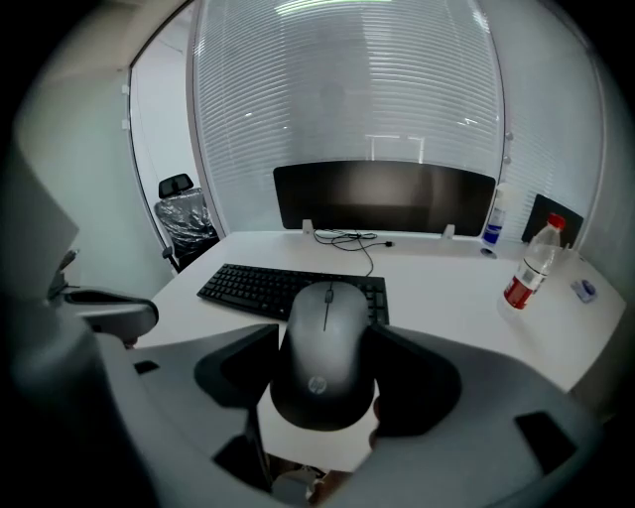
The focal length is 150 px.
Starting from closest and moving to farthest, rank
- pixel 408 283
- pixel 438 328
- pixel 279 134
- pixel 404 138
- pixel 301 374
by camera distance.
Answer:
pixel 301 374 < pixel 438 328 < pixel 408 283 < pixel 404 138 < pixel 279 134

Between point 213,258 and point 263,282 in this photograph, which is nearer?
point 263,282

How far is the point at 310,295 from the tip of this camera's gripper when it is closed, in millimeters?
22

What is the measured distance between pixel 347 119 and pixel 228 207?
2.068 feet

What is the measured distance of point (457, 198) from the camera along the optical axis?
0.389 meters

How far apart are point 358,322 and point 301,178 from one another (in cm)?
49.0

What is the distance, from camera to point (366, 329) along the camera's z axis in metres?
0.095

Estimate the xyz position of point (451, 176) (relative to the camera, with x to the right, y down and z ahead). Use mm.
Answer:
(418, -251, 359)

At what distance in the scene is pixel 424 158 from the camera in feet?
1.256

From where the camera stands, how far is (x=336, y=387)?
0.209 ft

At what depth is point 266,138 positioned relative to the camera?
1.494 ft

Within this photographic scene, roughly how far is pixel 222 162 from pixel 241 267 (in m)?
0.513

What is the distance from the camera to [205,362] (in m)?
0.036

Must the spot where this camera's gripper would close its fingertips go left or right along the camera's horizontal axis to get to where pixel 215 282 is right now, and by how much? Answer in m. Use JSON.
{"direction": "left", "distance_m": 0.270}

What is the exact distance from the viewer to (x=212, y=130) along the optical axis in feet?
1.499

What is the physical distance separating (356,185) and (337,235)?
189 millimetres

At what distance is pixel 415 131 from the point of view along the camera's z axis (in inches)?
13.73

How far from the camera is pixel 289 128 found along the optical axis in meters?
0.426

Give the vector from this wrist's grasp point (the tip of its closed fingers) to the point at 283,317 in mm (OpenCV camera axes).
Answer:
(-63, 65, 152)

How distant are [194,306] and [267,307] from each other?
0.690ft

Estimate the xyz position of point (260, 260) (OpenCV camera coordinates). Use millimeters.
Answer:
(-191, 20, 448)

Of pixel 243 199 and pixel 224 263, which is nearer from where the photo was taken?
pixel 224 263

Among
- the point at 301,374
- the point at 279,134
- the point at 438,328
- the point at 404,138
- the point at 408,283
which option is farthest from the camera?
the point at 279,134

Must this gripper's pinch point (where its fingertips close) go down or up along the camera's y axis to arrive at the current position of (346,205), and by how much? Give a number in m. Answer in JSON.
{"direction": "up", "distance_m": 0.217}

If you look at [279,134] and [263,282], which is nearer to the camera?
[263,282]

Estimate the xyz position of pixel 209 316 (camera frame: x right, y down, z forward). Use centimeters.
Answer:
(-24.8, 13.8, 27.5)

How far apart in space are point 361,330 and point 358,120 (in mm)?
558
